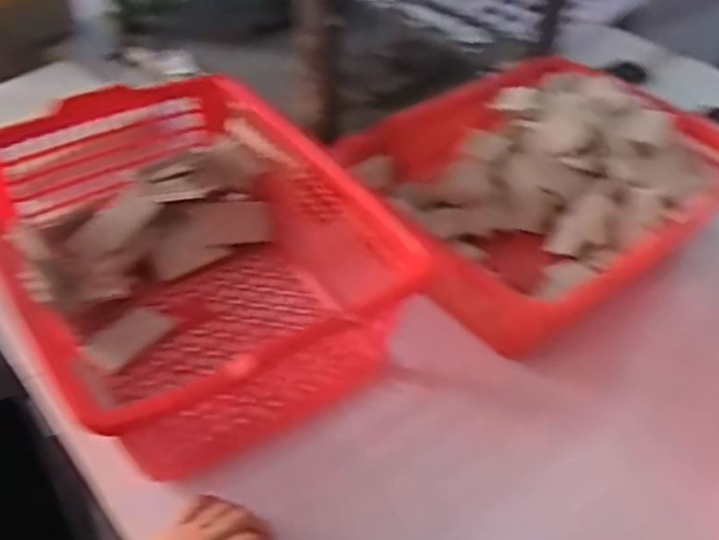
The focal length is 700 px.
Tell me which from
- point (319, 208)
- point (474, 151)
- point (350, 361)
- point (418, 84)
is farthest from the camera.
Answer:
point (418, 84)

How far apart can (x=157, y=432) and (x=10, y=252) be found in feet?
0.90

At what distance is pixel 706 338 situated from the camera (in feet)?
2.65

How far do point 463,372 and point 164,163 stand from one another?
453 mm

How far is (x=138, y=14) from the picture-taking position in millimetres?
1254

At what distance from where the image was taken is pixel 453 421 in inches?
28.41

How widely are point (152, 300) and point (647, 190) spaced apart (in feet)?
2.01

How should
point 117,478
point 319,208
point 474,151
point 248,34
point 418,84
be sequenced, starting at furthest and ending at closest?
point 248,34 → point 418,84 → point 474,151 → point 319,208 → point 117,478

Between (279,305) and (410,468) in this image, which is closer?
(410,468)

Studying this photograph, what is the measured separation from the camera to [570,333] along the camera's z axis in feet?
2.74

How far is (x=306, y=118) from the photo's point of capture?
0.91 metres

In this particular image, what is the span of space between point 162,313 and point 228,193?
188 millimetres

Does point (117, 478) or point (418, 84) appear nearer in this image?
point (117, 478)

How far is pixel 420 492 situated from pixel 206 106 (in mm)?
553

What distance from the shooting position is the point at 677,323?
0.83m

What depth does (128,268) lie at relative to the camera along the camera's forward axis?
824 mm

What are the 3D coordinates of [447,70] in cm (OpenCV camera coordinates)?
(14.0, -31.5, 111.5)

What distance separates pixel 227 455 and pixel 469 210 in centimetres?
43.1

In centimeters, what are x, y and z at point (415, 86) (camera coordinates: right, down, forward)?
(8.7, -28.2, 108.8)

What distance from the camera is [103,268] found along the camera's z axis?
0.81 metres

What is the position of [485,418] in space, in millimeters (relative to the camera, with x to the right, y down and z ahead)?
(129, 151, 722)

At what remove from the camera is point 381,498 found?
0.65m

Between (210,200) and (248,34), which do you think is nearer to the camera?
(210,200)
